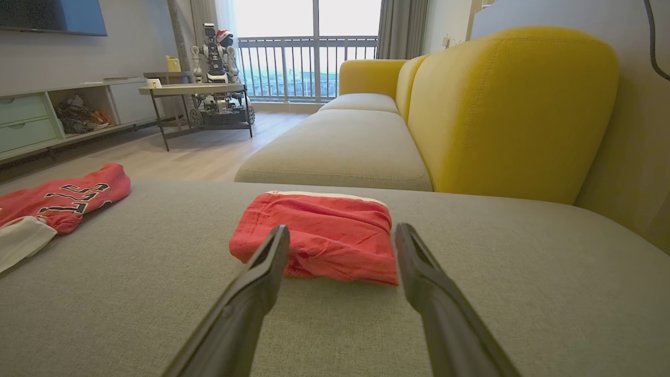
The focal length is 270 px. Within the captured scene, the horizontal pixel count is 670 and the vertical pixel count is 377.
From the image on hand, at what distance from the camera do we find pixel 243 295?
0.072 meters

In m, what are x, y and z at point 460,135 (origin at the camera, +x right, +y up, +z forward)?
(0.289, 0.123, 0.619)

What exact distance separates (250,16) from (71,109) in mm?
2685

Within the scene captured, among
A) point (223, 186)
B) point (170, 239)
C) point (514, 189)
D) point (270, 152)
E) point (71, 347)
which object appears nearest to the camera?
point (71, 347)

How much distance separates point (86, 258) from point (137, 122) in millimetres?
2755

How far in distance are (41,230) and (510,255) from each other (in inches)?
23.64

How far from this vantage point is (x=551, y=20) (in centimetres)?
80.9

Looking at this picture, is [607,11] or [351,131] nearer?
[607,11]

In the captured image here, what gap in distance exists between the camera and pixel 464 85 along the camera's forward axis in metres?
0.613

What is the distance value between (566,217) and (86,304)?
0.672m

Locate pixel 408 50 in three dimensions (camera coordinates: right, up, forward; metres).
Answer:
(0.918, 1.728, 3.450)

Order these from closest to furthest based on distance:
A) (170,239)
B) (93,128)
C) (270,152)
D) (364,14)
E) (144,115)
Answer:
(170,239) → (270,152) → (93,128) → (144,115) → (364,14)

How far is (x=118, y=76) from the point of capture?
2.660 metres

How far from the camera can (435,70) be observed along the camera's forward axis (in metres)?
0.983

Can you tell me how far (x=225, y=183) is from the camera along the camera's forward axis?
553 mm

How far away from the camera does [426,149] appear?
87.6 cm

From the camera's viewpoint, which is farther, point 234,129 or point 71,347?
point 234,129

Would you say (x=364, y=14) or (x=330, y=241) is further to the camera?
(x=364, y=14)

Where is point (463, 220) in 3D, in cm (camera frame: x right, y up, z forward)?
(19.5, -4.9, 40.0)

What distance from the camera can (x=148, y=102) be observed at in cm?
261.1

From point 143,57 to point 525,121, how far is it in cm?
364.8

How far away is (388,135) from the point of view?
104.4 cm

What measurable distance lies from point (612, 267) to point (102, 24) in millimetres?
3587
